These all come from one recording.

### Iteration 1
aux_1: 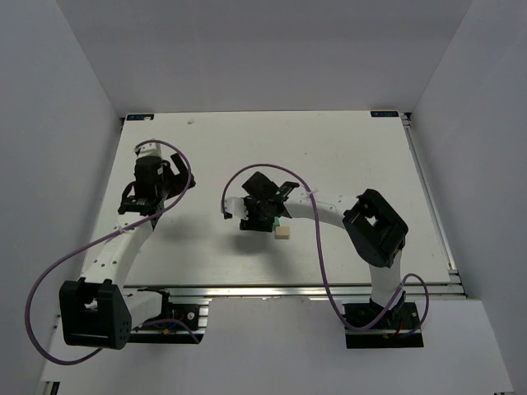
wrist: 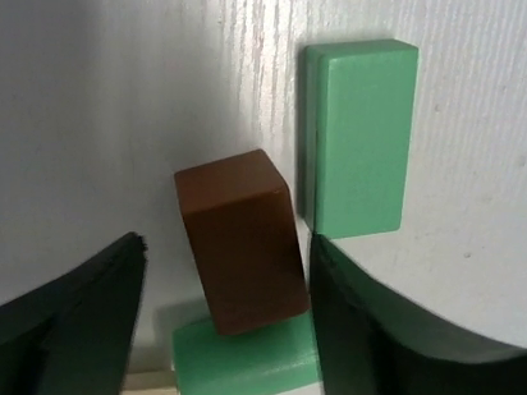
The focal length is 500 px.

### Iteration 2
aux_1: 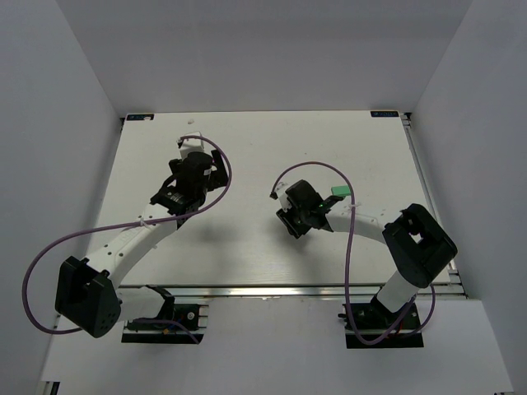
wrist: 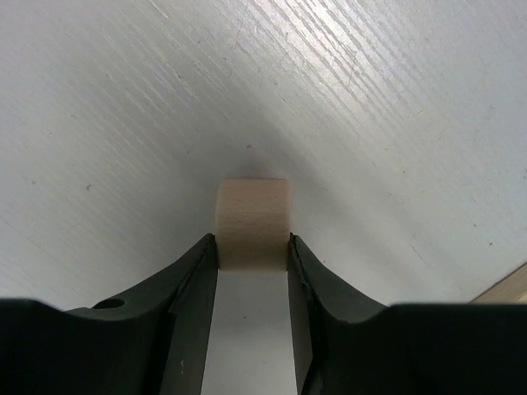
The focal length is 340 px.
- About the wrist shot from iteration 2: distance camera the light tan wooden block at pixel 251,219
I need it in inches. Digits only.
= 5.1
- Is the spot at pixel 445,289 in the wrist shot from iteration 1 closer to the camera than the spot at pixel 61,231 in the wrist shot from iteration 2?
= No.
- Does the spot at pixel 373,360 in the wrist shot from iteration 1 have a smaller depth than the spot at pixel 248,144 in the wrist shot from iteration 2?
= Yes.
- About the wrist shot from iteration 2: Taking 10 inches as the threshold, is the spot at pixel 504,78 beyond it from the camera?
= No.
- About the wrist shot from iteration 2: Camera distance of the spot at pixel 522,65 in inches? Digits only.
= 5.2
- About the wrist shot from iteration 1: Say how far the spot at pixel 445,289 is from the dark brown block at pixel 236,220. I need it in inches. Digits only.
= 4.3
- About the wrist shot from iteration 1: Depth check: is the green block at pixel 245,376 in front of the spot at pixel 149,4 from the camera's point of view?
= No.
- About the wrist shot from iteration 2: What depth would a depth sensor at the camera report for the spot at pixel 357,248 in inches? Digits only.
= 6.2
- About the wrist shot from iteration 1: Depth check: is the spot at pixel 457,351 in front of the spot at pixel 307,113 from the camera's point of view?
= Yes.
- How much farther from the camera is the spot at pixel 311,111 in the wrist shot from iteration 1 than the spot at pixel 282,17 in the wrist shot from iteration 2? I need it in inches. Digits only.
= 0.9
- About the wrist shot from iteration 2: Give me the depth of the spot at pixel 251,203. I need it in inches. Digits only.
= 5.2
